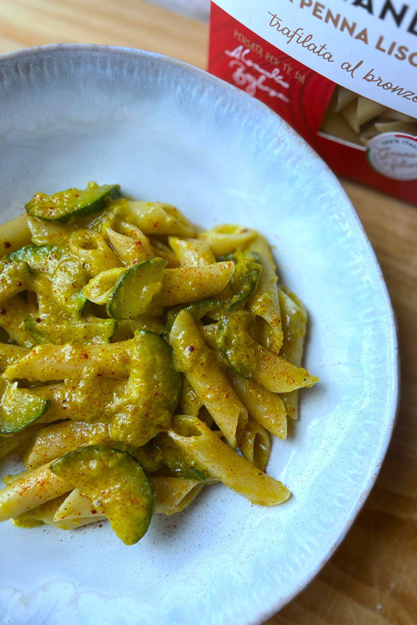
- What would the zucchini slice seen at column 147, row 391 measure tip to tip?
- 0.037 meters.
- Estimate the penne pasta seen at column 207, row 377's real width, not how big it looks in the image.
- 0.011 meters.
- how big is the penne pasta seen at column 207, row 377 lengthwise
- 0.046 meters.
